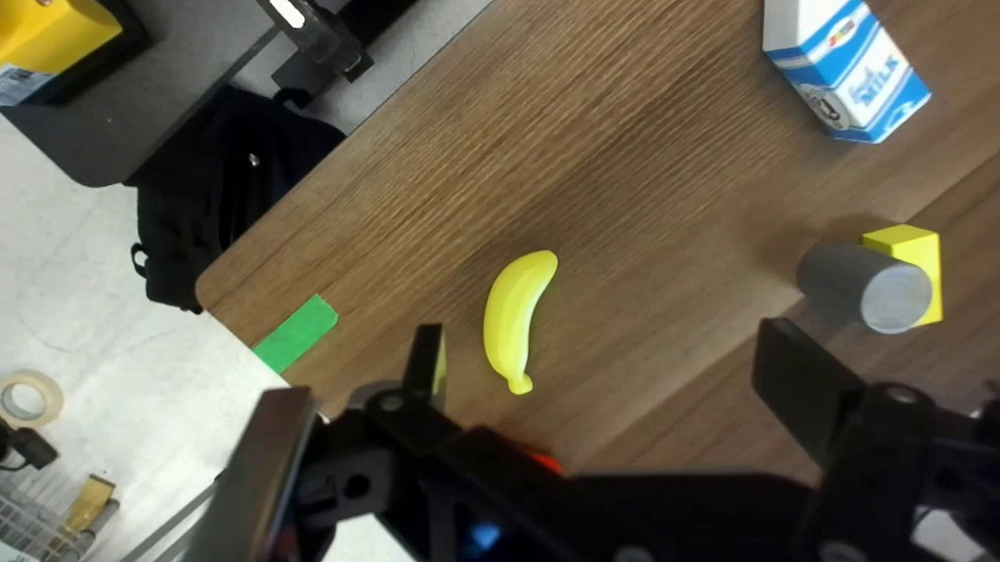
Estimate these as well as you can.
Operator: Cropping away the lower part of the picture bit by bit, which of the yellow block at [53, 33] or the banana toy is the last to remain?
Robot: The yellow block
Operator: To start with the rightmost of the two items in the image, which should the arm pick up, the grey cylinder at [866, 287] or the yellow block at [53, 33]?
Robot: The grey cylinder
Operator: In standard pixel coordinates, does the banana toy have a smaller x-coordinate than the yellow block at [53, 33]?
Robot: No
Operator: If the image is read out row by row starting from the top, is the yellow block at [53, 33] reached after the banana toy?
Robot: No
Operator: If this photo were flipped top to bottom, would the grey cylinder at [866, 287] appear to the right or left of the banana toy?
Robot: Right
